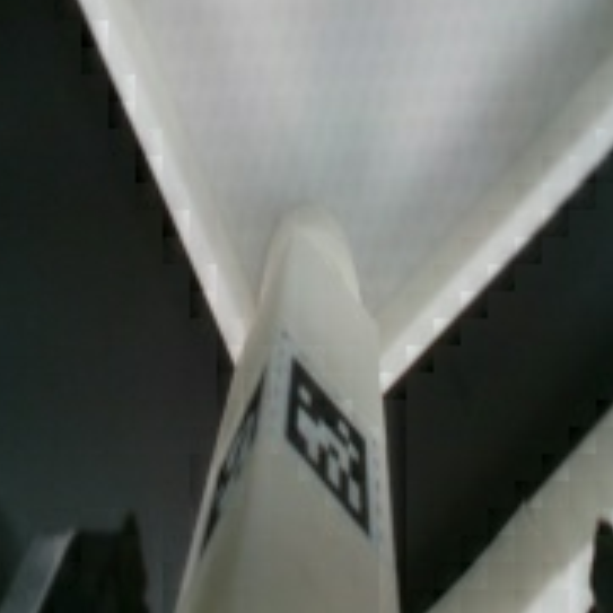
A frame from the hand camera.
- hey which is further back, the spot at (435,52) or the upright leg located at (303,421)
- The spot at (435,52)
- By what amount is the spot at (526,245) deeper than the spot at (255,570)? A rough figure will do.
- 12 cm
- camera to the spot at (248,265) distance pls
A rough figure will do.
- 20 cm
- what is distance between the spot at (435,52) and the spot at (255,570)
A rough figure will do.
- 14 cm
- what depth is the spot at (150,590) at
A rough figure will do.
- 22 cm
- distance camera the spot at (8,79)
A rough figure will do.
- 19 cm
